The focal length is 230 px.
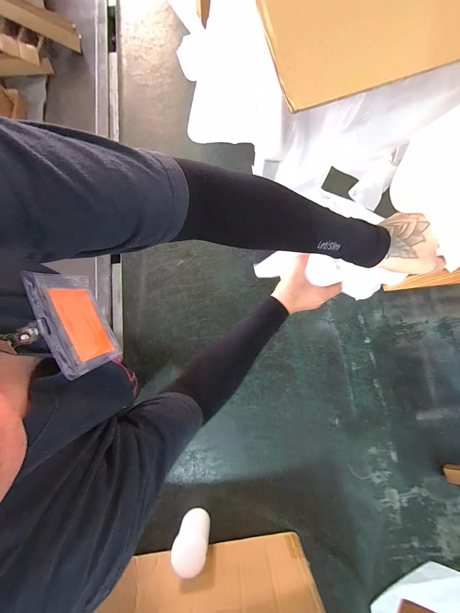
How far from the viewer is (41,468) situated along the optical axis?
16.7 centimetres

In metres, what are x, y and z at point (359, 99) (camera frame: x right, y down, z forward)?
(0.232, -0.371, 0.414)

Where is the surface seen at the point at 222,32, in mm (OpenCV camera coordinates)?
(-23, -821, 694)

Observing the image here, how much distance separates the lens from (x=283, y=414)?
619mm

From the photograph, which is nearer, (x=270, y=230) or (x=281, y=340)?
(x=270, y=230)

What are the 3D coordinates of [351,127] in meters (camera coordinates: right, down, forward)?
(0.252, -0.373, 0.483)

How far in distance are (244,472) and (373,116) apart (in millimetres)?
841

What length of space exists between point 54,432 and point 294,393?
22.31 inches

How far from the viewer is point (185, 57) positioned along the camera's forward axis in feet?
2.455

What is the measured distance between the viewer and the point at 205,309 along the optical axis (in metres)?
0.676

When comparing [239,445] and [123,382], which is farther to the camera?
[239,445]

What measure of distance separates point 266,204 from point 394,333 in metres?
0.622

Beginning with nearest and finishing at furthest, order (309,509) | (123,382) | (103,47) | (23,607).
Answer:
1. (23,607)
2. (123,382)
3. (309,509)
4. (103,47)

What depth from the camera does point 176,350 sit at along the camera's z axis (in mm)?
645

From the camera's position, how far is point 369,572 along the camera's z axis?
0.553 metres

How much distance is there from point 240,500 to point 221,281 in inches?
22.58

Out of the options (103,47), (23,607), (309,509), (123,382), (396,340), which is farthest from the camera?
(103,47)

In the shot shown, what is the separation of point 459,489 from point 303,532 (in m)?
0.403

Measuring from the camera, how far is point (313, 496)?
1.899 ft

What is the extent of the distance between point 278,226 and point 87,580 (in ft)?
1.159

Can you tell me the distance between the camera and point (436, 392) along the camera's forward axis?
634mm

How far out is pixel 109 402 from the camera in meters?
0.240

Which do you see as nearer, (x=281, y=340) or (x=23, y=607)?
(x=23, y=607)
